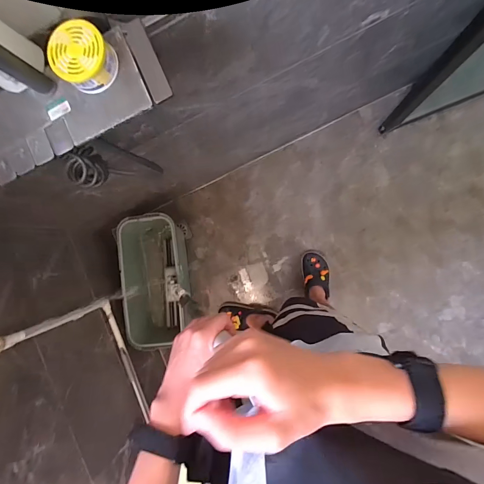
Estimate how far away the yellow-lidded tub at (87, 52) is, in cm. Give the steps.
Endpoints: (54, 28), (111, 85)
Physical size ≈ 9.4 cm
Apparent size = √((111 − 54)² + (85 − 28)²) = 81 px
Focal length ≈ 310 px
Distance from the camera = focal length × physical size ÷ apparent size = 310 × 9.4 ÷ 81 = 36.0 cm
